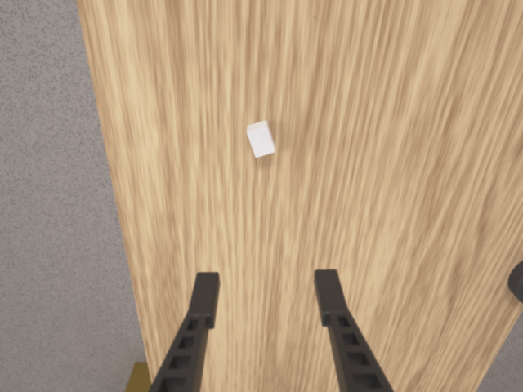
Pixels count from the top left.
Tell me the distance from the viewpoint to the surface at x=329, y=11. About 12.6 inches.
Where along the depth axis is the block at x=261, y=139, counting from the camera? About 14.1 inches.
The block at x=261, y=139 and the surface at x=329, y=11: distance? About 5.4 inches.
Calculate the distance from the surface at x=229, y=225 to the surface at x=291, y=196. About 3.5 inches.
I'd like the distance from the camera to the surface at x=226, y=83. About 13.9 inches.
